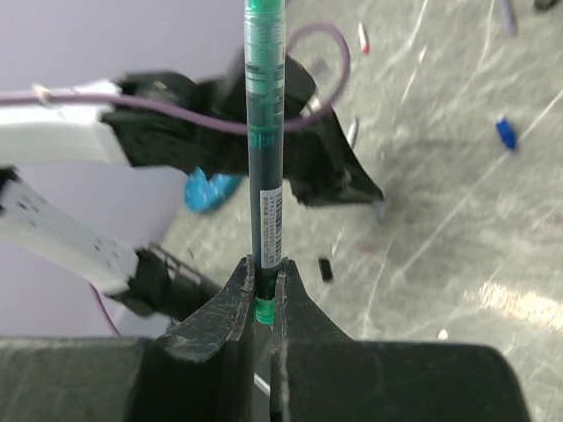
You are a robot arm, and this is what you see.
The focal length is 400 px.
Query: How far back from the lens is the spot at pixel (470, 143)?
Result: 42.8 centimeters
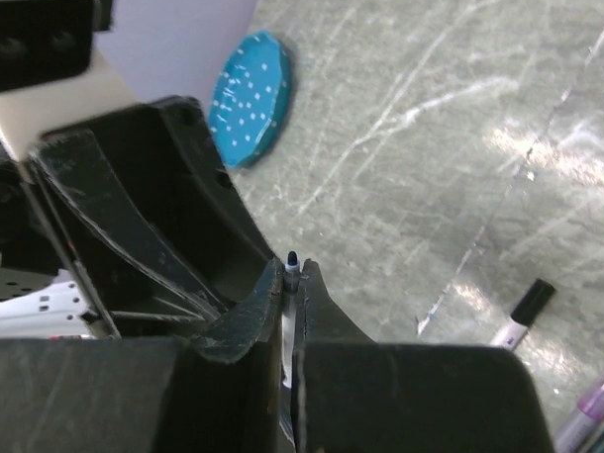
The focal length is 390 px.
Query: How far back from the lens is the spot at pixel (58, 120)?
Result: 15.6 centimeters
